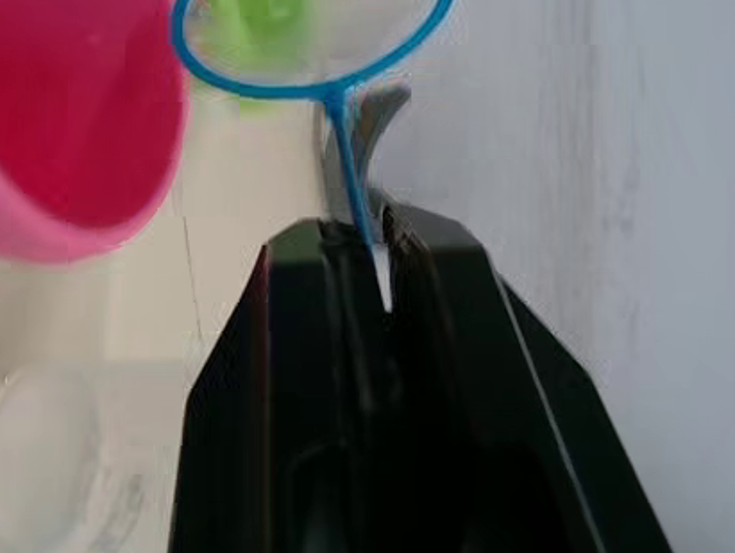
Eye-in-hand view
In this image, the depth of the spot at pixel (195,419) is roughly 6.4 centimeters.
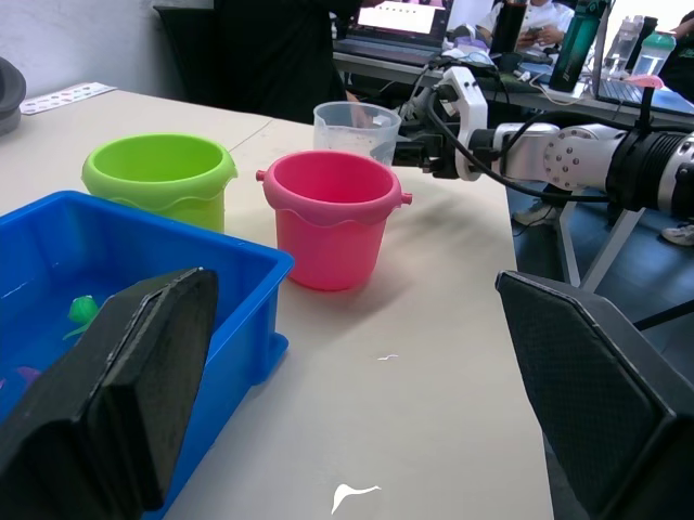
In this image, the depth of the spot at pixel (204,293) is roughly 9.0 centimeters.
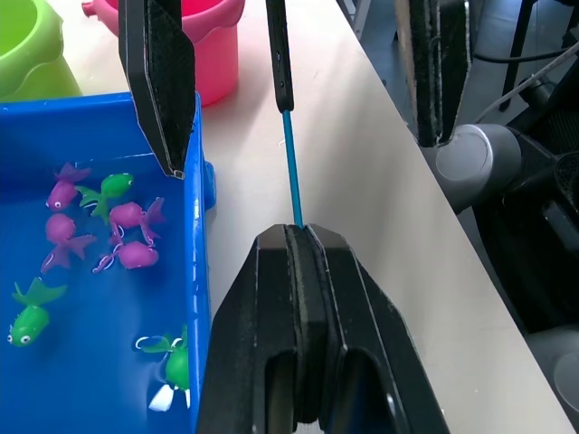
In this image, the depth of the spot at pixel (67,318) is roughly 21.3 centimeters.
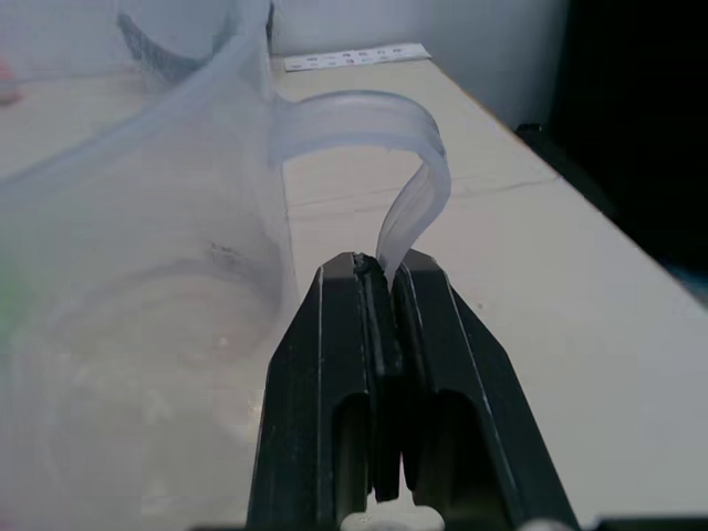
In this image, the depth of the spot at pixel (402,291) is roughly 7.0 centimeters.
